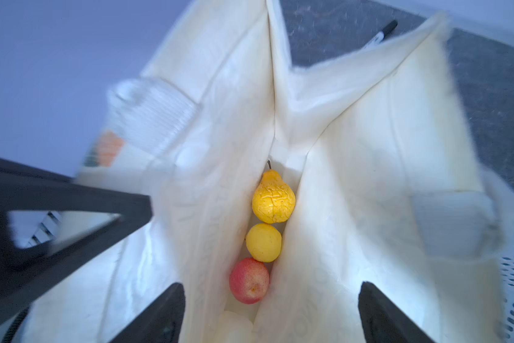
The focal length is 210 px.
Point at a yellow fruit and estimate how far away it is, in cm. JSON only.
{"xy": [263, 242], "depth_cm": 31.2}
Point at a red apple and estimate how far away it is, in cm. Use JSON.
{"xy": [249, 281], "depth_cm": 29.7}
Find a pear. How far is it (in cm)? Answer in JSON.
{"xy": [272, 200], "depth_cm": 31.0}
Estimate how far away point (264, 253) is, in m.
0.311
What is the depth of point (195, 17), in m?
0.106
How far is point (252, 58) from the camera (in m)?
0.146
